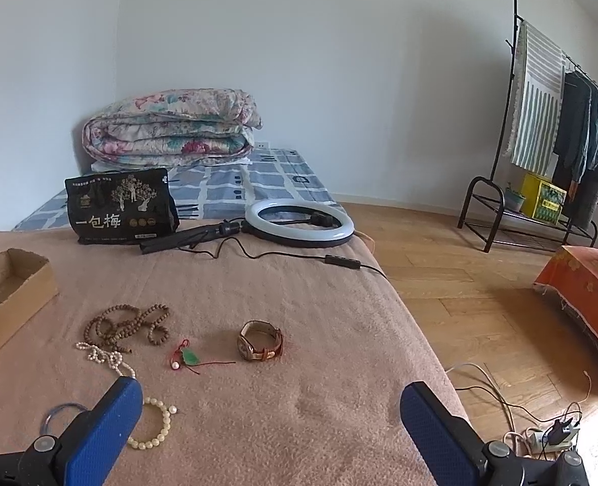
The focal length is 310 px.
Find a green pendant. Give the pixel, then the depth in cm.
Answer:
[190,357], 34.4 cm

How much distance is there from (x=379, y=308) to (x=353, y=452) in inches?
10.14

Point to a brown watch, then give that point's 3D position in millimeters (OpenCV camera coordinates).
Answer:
(260, 341), at (-49, 127, 387)

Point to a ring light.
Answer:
(298, 222)

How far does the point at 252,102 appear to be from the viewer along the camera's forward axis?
127.2cm

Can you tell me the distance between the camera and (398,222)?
1761mm

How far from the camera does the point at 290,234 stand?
2.053 feet

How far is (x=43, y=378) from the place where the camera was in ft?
0.86

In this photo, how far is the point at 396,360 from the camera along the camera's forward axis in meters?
0.38

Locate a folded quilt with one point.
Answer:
(170, 128)

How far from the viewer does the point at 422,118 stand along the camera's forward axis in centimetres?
174.3

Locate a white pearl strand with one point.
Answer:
[106,357]

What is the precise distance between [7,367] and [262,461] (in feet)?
1.20

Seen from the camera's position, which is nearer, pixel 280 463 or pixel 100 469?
pixel 100 469

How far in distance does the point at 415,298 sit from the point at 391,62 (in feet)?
4.46

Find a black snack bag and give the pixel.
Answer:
(121,212)

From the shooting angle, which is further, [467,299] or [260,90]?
[260,90]

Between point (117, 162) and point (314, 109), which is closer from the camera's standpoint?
point (117, 162)

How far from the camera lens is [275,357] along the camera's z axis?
366 millimetres

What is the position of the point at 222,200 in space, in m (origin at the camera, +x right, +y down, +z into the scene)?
(-0.217, -0.124, 0.874)

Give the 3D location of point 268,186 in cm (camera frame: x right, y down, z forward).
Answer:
(-10.1, -19.3, 104.1)

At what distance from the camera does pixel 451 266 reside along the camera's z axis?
1.38 metres

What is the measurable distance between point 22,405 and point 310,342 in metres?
0.39
